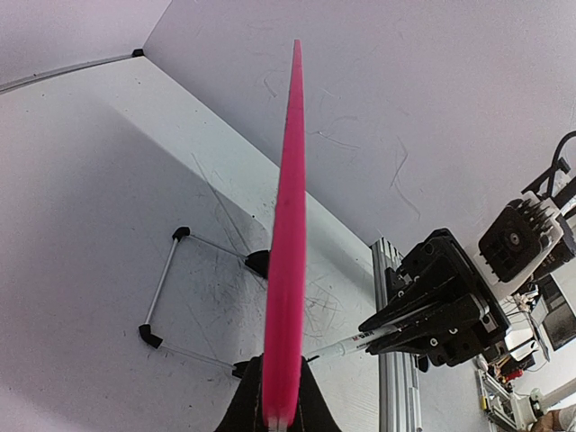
the white marker side relative to gripper (left/right) - Right.
